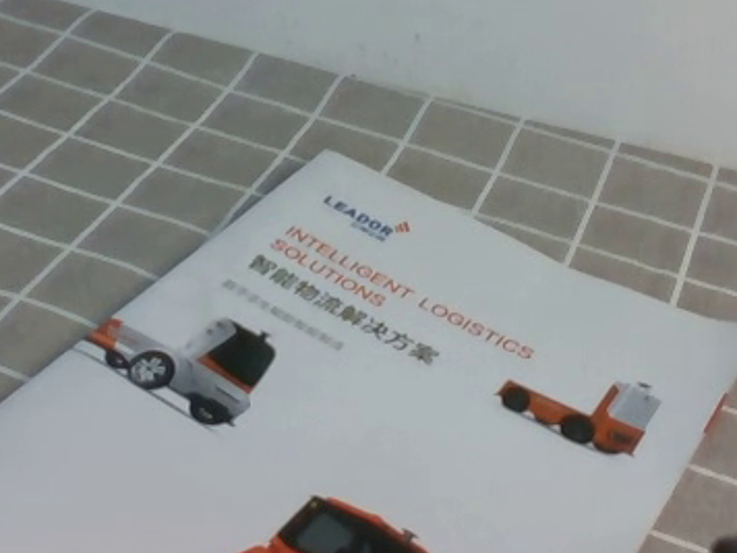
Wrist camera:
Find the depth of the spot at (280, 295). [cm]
53 centimetres
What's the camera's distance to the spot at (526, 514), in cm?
45 centimetres
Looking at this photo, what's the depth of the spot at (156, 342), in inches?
20 inches
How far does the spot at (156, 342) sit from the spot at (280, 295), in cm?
6 centimetres
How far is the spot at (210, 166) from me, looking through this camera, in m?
0.61 metres
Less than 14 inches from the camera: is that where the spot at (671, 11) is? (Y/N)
N
